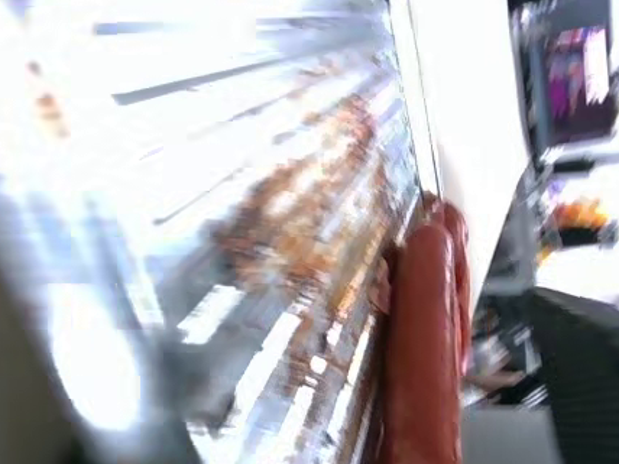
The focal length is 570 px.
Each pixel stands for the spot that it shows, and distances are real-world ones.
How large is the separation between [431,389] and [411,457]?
15 millimetres

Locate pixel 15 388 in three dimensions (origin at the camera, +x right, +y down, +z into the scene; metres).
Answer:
(-0.034, 0.018, 0.068)

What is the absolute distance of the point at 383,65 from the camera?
20.2cm

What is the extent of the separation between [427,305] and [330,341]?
0.127 ft

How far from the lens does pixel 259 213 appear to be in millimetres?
96

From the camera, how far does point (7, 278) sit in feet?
0.21

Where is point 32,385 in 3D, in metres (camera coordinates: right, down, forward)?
(-0.033, 0.018, 0.069)

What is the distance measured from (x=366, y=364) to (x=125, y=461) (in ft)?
0.23

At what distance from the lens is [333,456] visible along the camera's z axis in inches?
4.08

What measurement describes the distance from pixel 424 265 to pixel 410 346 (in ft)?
0.09

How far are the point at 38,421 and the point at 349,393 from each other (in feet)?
0.20

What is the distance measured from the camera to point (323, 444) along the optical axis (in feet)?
0.33

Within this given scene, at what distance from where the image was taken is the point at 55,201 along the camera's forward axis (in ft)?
0.21

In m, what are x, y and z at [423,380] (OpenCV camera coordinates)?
(0.025, 0.033, 0.123)

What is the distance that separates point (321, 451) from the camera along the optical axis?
10.0 centimetres

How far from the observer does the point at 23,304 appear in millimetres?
66

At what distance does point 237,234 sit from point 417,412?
2.33 inches

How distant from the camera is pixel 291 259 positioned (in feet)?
0.34
